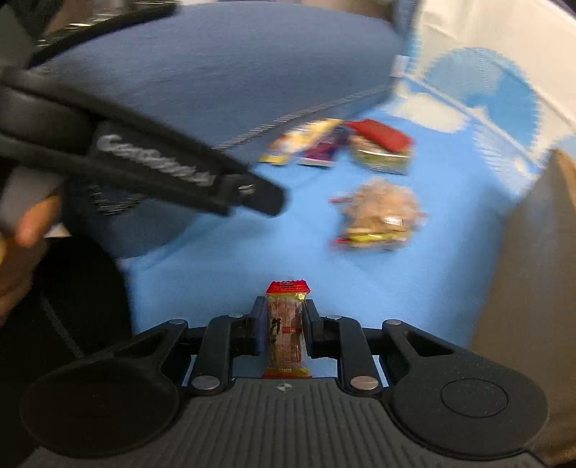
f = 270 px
Input: I want to know how far the spot at pixel (282, 227) is from the camera. Give it in centimetres.
Output: 23.6 cm.
Input: Tell me the distance between the spot at pixel (423, 221) and the spot at pixel (171, 358). Give it in centimetres.
Output: 26.5 cm.
Input: Range to the spot at pixel (383, 70)? Give it in centimetres.
Output: 38.7 cm.
Input: For the spot at pixel (171, 358) and the spot at pixel (460, 169), which is farther from the camera?
Output: The spot at pixel (460, 169).
Input: If I'm looking through this camera, how far away is the spot at pixel (122, 171)? Give it in centimetres.
Output: 6.2 cm.
Input: If I'm looking through this camera, how far away is the spot at pixel (356, 293)? Give it in centimetres.
Output: 20.0 cm.
Input: How far away from the viewer does the spot at pixel (423, 221) sit? Give it in centimetres.
Output: 25.7 cm.
